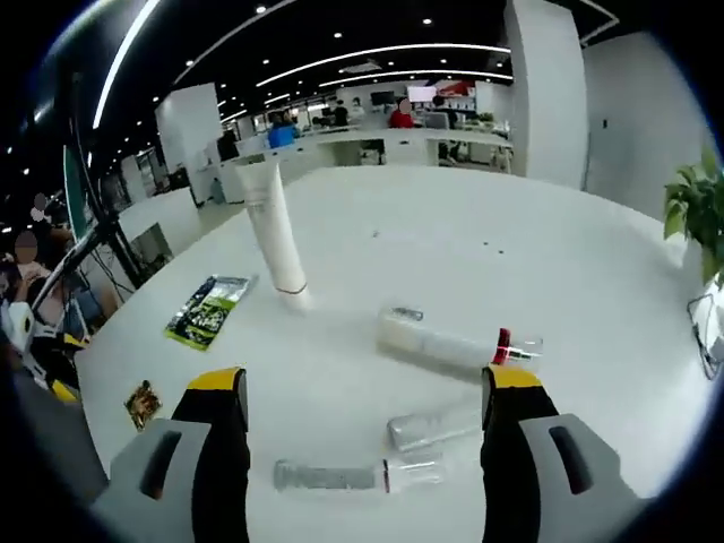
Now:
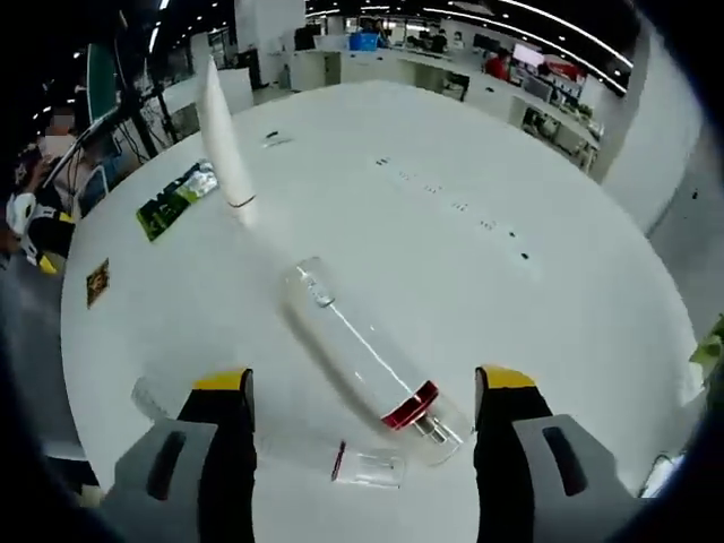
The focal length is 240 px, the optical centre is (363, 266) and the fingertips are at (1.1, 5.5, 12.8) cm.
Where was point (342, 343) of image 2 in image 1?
[447, 346]
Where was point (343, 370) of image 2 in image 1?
[463, 363]
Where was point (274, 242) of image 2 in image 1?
[340, 311]
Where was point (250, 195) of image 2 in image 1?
[304, 280]
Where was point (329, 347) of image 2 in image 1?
[442, 354]
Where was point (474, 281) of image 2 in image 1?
[483, 279]
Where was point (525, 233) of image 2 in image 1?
[494, 237]
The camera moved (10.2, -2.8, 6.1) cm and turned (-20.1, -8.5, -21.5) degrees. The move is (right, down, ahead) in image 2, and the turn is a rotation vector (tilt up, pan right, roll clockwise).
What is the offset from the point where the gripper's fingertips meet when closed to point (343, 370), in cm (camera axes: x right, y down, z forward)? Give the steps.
Same point in image 1: (463, 363)
Lens distortion: noticeable, but triangulation still works here
Corrected for the turn = (463, 363) rotated by (20.1, 8.5, 21.5) degrees = (468, 313)
Shift in x = 468 - 343 = 125 px
Pixels from centre = 468 - 363 = 105 px
Depth = (focal length · move right - pixels from centre · move ahead) / shift = (240 · 10.2 - 105 · 6.1) / 125 = (2448 - 640.5) / 125 = 1807.5 / 125 = 14.5 cm
Right of the camera ≈ -1.3 cm
Down from the camera ≈ 6.7 cm
From the fingertips = (right, down, depth) - fingertips = (-1.3, 6.7, 14.5) - (1.1, 5.5, 12.8) = (-2.4, 1.2, 1.7) cm
Is that point where the fingertips would close? no
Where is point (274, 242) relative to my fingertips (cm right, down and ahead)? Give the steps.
Same point in image 1: (340, 311)
Lens distortion: small
Corrected for the turn = (340, 311) rotated by (20.1, 8.5, 21.5) degrees = (376, 223)
Shift in x = 376 - 274 = 102 px
Pixels from centre = 376 - 363 = 13 px
Depth = (focal length · move right - pixels from centre · move ahead) / shift = (240 · 10.2 - 13 · 6.1) / 102 = (2448 - 79.3) / 102 = 2368.7 / 102 = 23.2 cm
Right of the camera ≈ -9.1 cm
Down from the camera ≈ -2.5 cm
From the fingertips = (right, down, depth) - fingertips = (-9.1, -2.5, 23.2) - (1.1, 5.5, 12.8) = (-10.2, -8.0, 10.4) cm
Is that point where the fingertips would close? no
